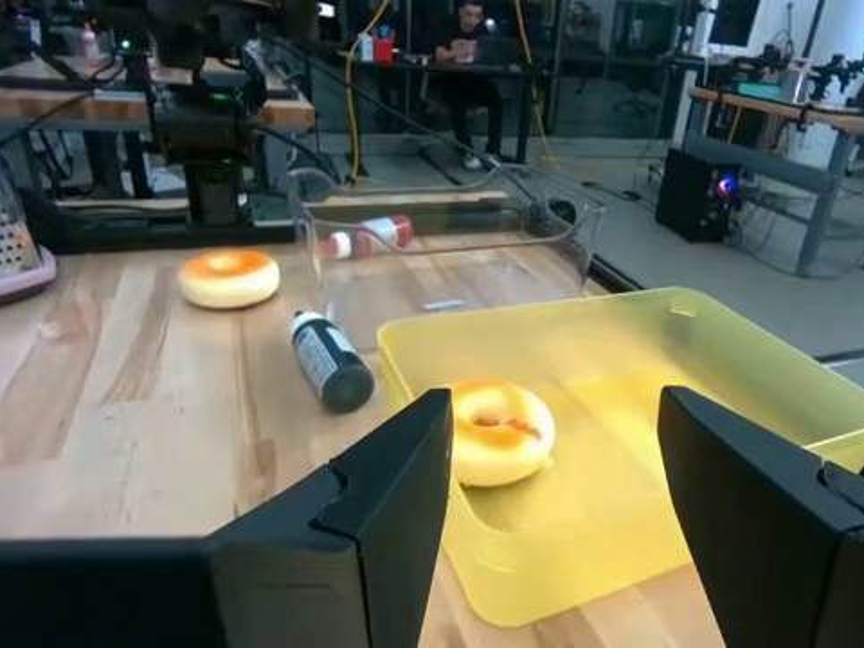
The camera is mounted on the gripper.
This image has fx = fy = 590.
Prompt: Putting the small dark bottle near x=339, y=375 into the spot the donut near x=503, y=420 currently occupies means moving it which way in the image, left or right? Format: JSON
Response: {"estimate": "right"}

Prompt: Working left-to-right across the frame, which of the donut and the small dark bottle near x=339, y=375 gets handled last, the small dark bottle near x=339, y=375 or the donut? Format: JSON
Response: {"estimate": "the donut"}

